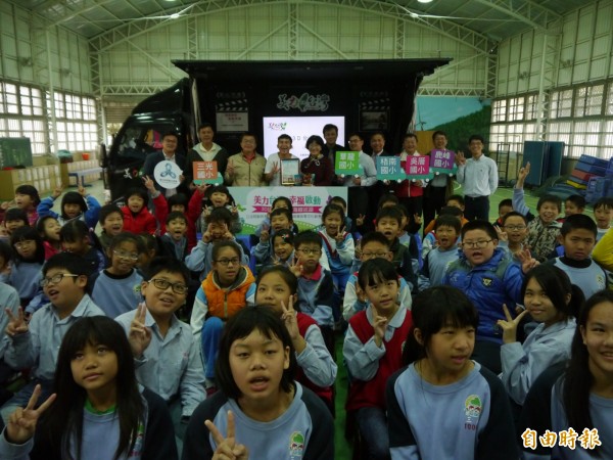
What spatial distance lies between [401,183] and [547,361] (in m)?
4.39

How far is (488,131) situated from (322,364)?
947 inches

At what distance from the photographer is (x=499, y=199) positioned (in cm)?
1466

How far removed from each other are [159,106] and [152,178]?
2842 mm

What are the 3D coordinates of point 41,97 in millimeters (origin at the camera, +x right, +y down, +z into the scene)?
(-10729, -5354, 18219)

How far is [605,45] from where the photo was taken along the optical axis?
49.9 feet

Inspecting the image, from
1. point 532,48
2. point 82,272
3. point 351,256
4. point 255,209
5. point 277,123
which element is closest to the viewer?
point 82,272

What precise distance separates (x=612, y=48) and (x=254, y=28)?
572 inches

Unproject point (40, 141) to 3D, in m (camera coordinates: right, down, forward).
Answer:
(-10.85, -3.60, 18.36)

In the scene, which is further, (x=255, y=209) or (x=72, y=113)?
(x=72, y=113)

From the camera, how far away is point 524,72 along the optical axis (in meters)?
20.2

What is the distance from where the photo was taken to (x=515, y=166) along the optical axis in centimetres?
1842

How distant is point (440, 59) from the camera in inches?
224

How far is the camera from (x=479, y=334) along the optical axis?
306cm

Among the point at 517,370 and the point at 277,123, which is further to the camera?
the point at 277,123

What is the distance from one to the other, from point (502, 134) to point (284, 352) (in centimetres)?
2368

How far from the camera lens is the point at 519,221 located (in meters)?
3.83

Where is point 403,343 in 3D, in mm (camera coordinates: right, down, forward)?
(540, 638, 2520)

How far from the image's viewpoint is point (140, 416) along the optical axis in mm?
1789

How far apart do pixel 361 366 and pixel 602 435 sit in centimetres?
108

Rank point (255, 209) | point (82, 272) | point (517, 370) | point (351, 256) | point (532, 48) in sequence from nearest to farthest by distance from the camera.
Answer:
point (517, 370) → point (82, 272) → point (351, 256) → point (255, 209) → point (532, 48)

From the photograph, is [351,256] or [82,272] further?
[351,256]

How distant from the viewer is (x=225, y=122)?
287 inches
